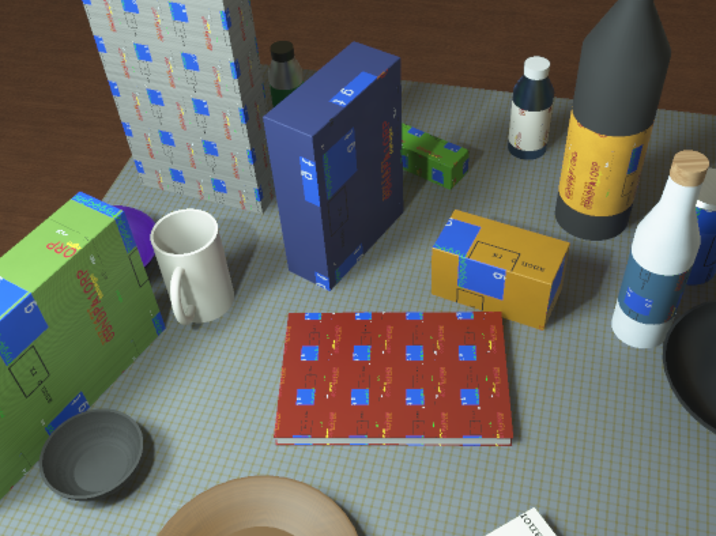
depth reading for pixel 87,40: 2.515 m
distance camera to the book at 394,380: 0.867 m
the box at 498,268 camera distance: 0.882 m
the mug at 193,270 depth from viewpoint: 0.891 m
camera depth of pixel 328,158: 0.852 m
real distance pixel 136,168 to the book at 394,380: 0.461 m
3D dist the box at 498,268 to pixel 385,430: 0.205 m
